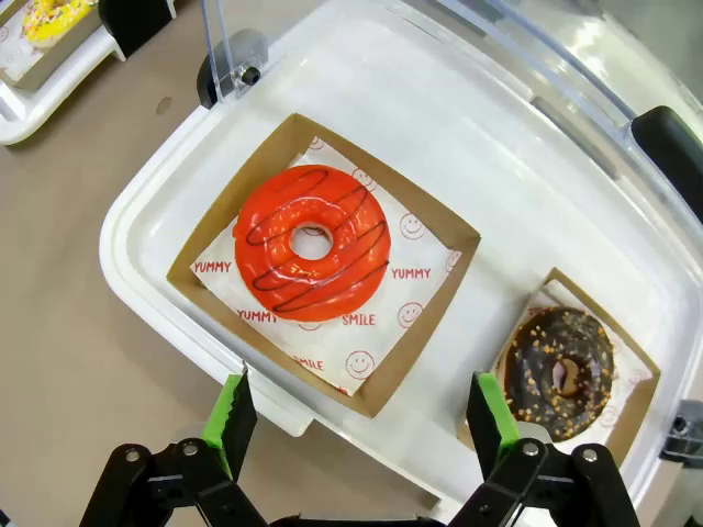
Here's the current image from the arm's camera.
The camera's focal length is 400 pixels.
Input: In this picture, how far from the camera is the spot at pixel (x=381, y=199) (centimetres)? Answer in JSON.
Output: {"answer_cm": 25.0}
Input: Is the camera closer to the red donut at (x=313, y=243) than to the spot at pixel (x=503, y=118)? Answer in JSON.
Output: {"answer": true}
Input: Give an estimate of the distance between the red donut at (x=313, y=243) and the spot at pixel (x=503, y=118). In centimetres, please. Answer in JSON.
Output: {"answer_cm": 18.3}
